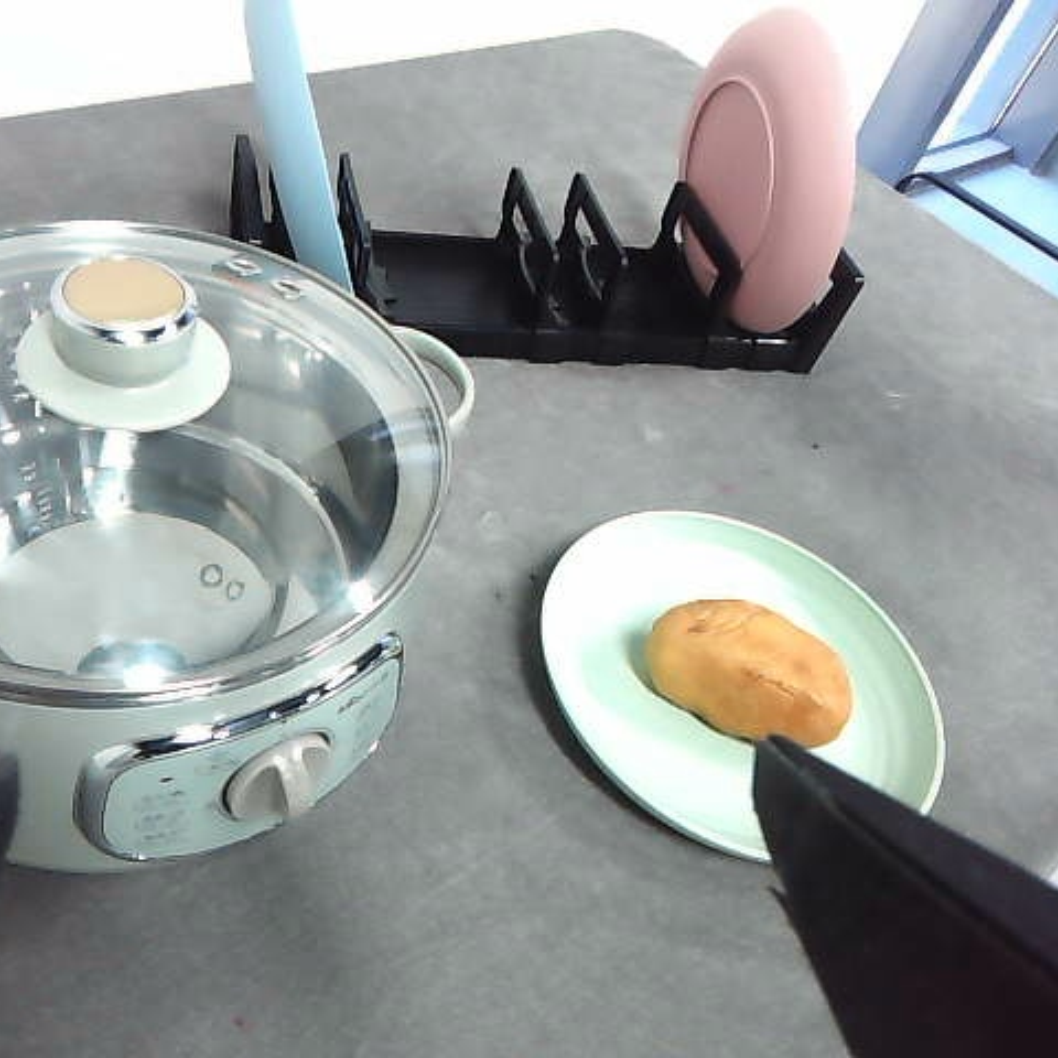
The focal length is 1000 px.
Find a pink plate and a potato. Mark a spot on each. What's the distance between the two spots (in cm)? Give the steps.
Pink plate: at (770, 142), depth ≈ 59.7 cm
Potato: at (726, 660), depth ≈ 46.5 cm
Offset in the image plane ≈ 29.8 cm
Depth offset = 59.7 − 46.5 = 13.2 cm
Total distance = √(offset in the image plane² + depth offset²) = √(29.8² + 13.2²) = 32.6 cm
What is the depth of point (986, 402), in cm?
73.4
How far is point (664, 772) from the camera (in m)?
0.470
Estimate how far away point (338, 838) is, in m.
0.422
